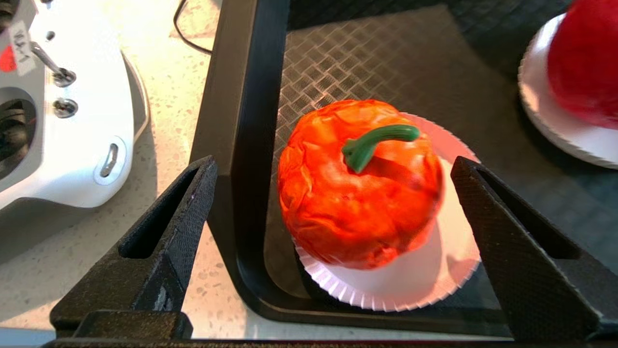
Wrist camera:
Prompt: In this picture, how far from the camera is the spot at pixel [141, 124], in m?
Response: Roughly 0.220 meters.

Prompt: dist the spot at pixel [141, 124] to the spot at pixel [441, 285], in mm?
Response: Roughly 214 millimeters.

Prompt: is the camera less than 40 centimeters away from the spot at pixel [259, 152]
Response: Yes.

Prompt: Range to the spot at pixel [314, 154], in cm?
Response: Roughly 12.4 centimeters.

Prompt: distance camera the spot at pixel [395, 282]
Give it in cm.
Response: Roughly 14.3 centimeters.

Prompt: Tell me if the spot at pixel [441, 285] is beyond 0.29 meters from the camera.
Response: No.

